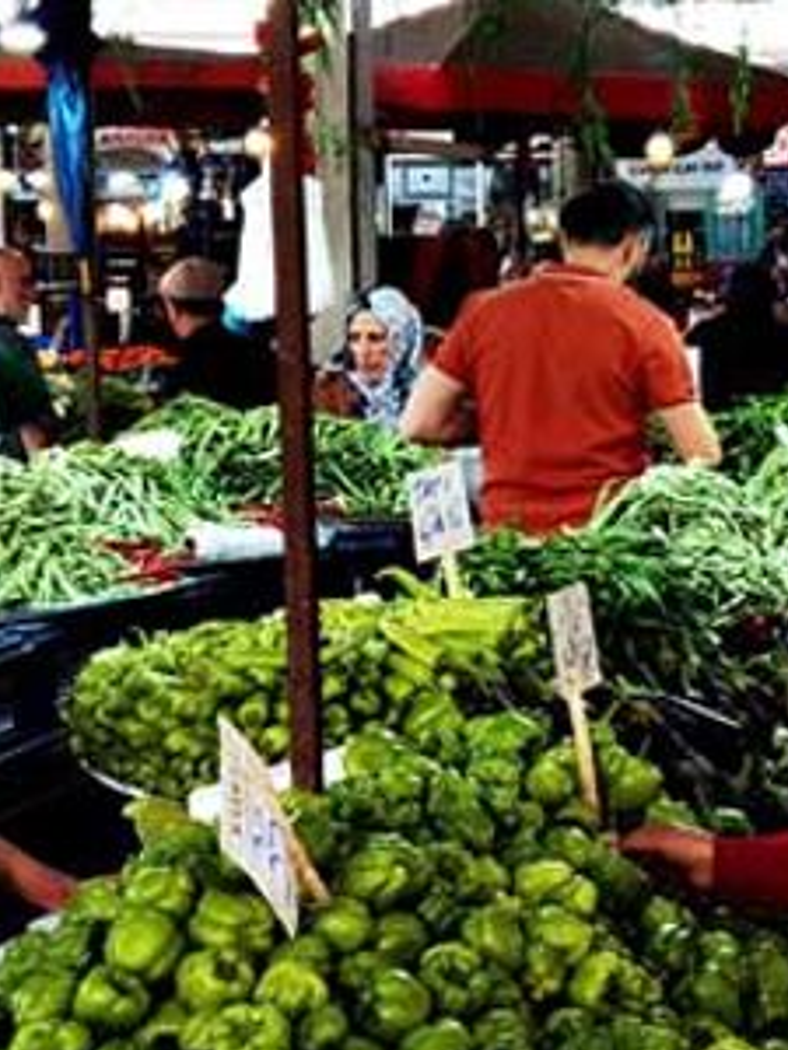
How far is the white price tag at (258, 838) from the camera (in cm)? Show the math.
Edges: (217, 719), (288, 934)
Actual size ≈ 23.1 cm
Apparent size = √((288 - 217)² + (934 - 719)²) = 226 px
Focal length ≈ 2530 px
Distance from the camera = focal length · actual size / apparent size = 2530 · 23.1 / 226 = 258.6 cm
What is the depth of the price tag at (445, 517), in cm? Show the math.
Edges: (431, 465), (446, 557)
Actual size ≈ 17.0 cm
Apparent size = √((446 - 431)² + (557 - 465)²) = 93 px
Distance from the camera = focal length · actual size / apparent size = 2530 · 17.0 / 93 = 462.5 cm
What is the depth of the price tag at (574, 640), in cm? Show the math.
Edges: (565, 585), (581, 695)
Actual size ≈ 15.2 cm
Apparent size = √((581 - 565)² + (695 - 585)²) = 111 px
Distance from the camera = focal length · actual size / apparent size = 2530 · 15.2 / 111 = 346.5 cm
